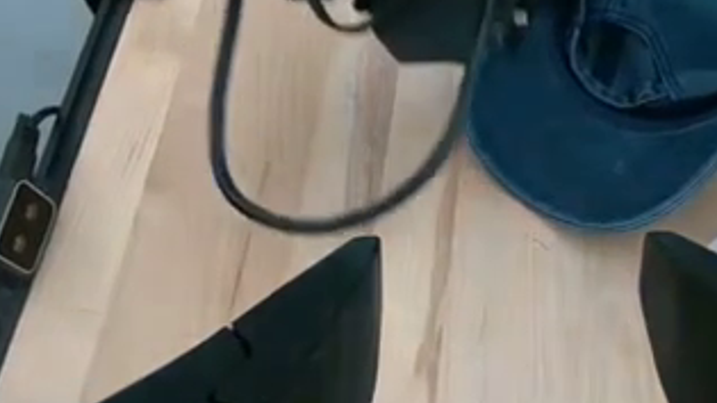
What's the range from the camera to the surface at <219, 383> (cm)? 7 centimeters.
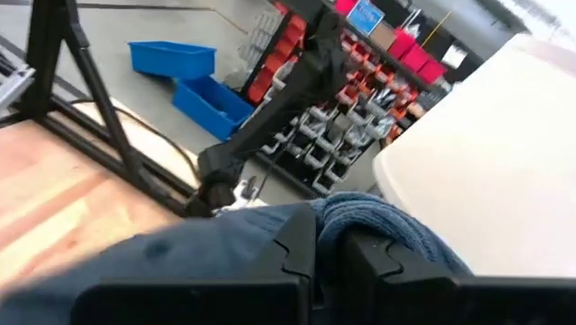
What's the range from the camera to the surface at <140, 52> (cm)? 220 centimeters.
